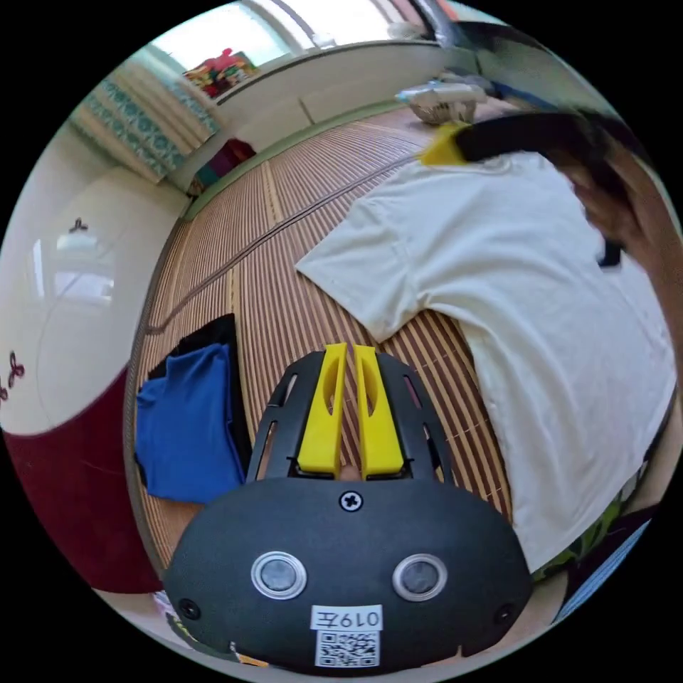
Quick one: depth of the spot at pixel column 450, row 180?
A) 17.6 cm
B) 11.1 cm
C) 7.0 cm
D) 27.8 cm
D
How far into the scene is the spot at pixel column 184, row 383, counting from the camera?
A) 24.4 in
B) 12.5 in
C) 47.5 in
B
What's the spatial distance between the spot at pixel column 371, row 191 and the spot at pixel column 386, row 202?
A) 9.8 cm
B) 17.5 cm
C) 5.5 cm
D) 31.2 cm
C
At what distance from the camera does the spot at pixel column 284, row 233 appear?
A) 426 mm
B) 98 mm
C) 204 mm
A
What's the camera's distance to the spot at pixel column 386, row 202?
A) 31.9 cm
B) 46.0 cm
A
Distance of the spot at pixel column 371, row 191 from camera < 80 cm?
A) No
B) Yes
B
